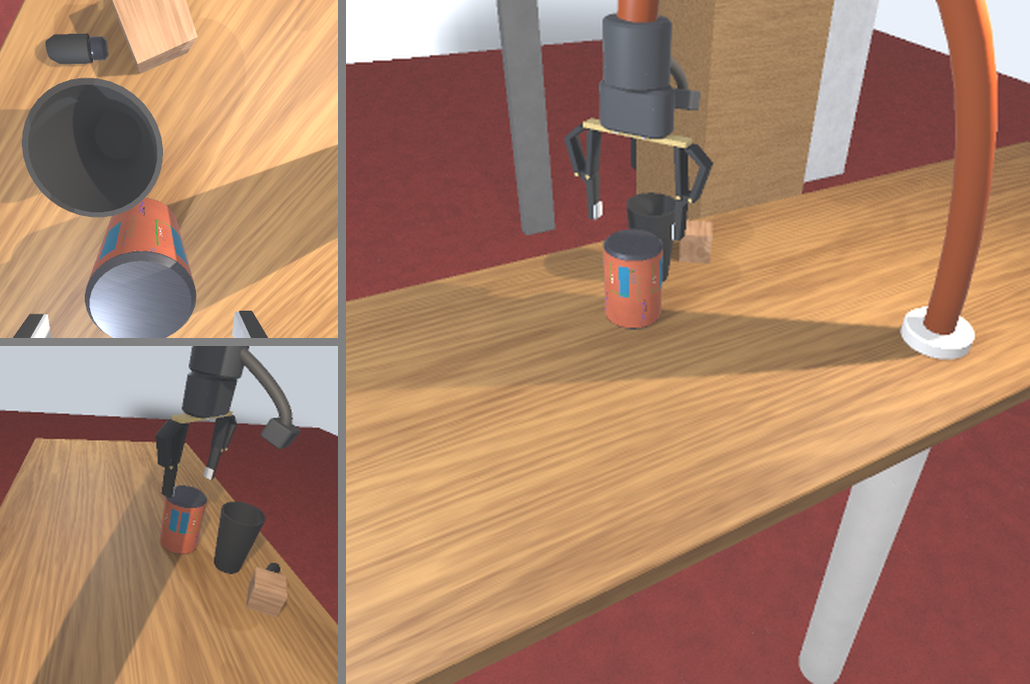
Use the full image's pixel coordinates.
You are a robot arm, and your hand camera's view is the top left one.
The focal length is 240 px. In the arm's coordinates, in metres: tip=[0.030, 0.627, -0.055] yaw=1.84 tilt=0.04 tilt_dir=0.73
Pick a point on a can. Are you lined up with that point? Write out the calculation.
Can: pixel (141, 276)
Going straight down, the gripper lands at: (143, 299)
Gap right in the image ≈ 0.000 m
Gap up in the image ≈ 0.018 m
Image right, in the arm's axes = (cos(yaw), sin(yaw)) = (cos(1.84), sin(1.84)) = (-0.266, 0.964)
Image up, in the arm's axes = (-sin(yaw), cos(yaw)) = (-0.964, -0.266)
Move = gap right × image right + gap up × image up = 0.000 × (-0.266, 0.964) + 0.018 × (-0.964, -0.266) = (-0.017, -0.005) m
Target = tip + move = (0.030, 0.627) + (-0.017, -0.005) = (0.013, 0.622) m
Length of the move = √((-0.017)² + (-0.005)²) = 0.018 m
Lined up (within 0.02 m)? 0.018 < 0.02, so yes
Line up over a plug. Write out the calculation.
Plug: pixel (76, 48)
Going straight down, the gripper lands at: (143, 299)
Gap right in the image ≈ -0.052 m
Gap up in the image ≈ 0.162 m
Image right, in the arm's axes = (cos(yaw), sin(yaw)) = (cos(1.84), sin(1.84)) = (-0.266, 0.964)
Image up, in the arm's axes = (-sin(yaw), cos(yaw)) = (-0.964, -0.266)
Move = gap right × image right + gap up × image up = -0.052 × (-0.266, 0.964) + 0.162 × (-0.964, -0.266) = (-0.142, -0.093) m
Target = tip + move = (0.030, 0.627) + (-0.142, -0.093) = (-0.112, 0.534) m
Length of the move = √((-0.142)² + (-0.093)²) = 0.170 m
Lined up to begin with (within 0.02 m)? 0.170 ≥ 0.02, so no
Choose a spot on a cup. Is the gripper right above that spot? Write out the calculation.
Cup: pixel (92, 147)
Going straight down, the gripper lands at: (143, 299)
Gap right in the image ≈ -0.046 m
Gap up in the image ≈ 0.085 m
Image right, in the arm's axes = (cos(yaw), sin(yaw)) = (cos(1.84), sin(1.84)) = (-0.266, 0.964)
Image up, in the arm's axes = (-sin(yaw), cos(yaw)) = (-0.964, -0.266)
Move = gap right × image right + gap up × image up = -0.046 × (-0.266, 0.964) + 0.085 × (-0.964, -0.266) = (-0.070, -0.067) m
Target = tip + move = (0.030, 0.627) + (-0.070, -0.067) = (-0.040, 0.560) m
Length of the move = √((-0.070)² + (-0.067)²) = 0.097 m
Lined up (within 0.02 m)? 0.097 ≥ 0.02, so no
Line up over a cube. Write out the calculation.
Cube: pixel (154, 19)
Going straight down, the gripper lands at: (143, 299)
Gap right in the image ≈ 0.008 m
Gap up in the image ≈ 0.175 m
Image right, in the arm's axes = (cos(yaw), sin(yaw)) = (cos(1.84), sin(1.84)) = (-0.266, 0.964)
Image up, in the arm's axes = (-sin(yaw), cos(yaw)) = (-0.964, -0.266)
Move = gap right × image right + gap up × image up = 0.008 × (-0.266, 0.964) + 0.175 × (-0.964, -0.266) = (-0.171, -0.039) m
Target = tip + move = (0.030, 0.627) + (-0.171, -0.039) = (-0.141, 0.588) m
Length of the move = √((-0.171)² + (-0.039)²) = 0.175 m
Lined up to begin with (within 0.02 m)? 0.175 ≥ 0.02, so no
